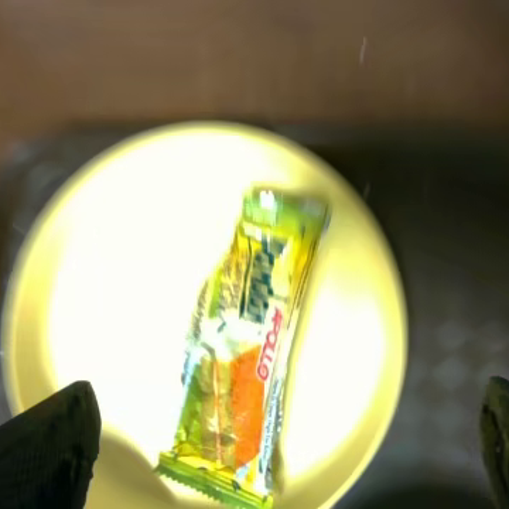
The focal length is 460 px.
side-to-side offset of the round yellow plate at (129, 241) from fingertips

0.076 m to the left

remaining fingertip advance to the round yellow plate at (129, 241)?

Approximately 0.138 m

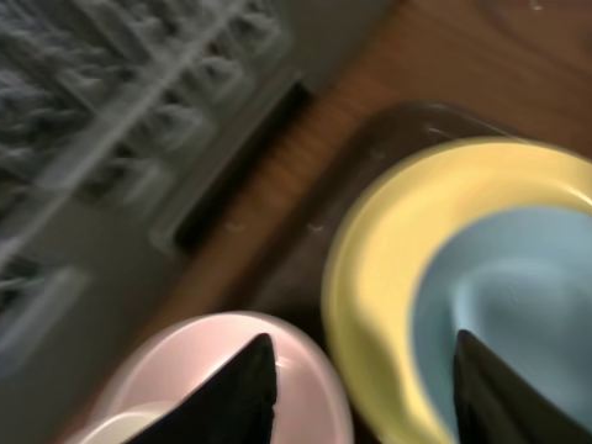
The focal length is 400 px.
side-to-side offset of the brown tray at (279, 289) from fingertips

0.049 m to the left

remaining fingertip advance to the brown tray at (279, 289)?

Approximately 0.138 m

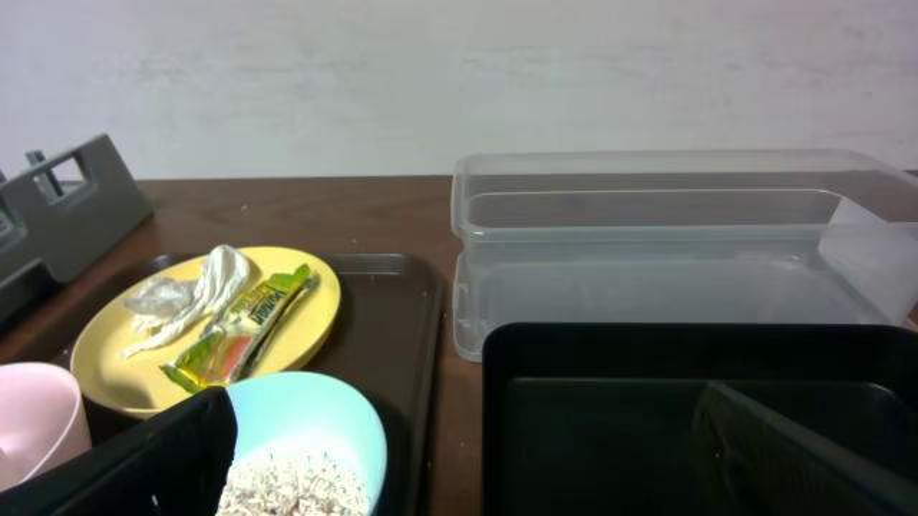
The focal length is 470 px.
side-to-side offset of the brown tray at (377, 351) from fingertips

0.057 m to the left

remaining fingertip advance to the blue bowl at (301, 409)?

Approximately 0.125 m

